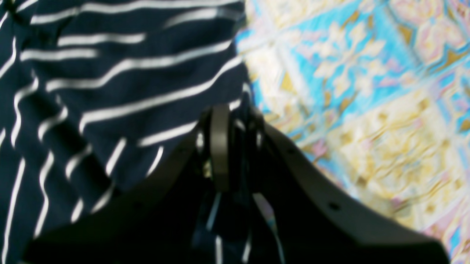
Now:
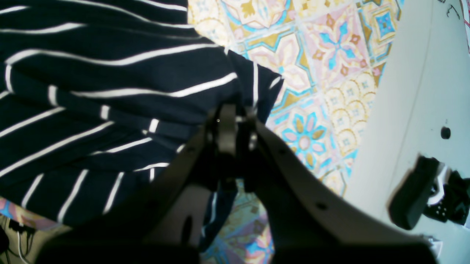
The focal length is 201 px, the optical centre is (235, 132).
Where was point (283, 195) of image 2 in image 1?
on the gripper
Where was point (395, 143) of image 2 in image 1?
out of view
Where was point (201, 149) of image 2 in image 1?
on the gripper
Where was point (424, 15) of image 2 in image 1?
out of view
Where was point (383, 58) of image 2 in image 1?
out of view
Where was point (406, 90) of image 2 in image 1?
out of view
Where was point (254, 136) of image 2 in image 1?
on the gripper
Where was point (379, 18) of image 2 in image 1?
out of view
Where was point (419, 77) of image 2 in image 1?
out of view
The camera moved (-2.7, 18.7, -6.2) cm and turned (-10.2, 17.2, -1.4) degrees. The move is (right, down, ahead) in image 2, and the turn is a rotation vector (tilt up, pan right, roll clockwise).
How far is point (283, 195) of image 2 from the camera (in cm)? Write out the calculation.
Match in image 1: it moves with the camera, so can't triangulate
Depth by eye ≈ 7.1 cm
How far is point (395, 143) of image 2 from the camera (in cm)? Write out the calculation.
Match in image 1: out of view, so can't triangulate
Depth by eye ≈ 29.7 cm
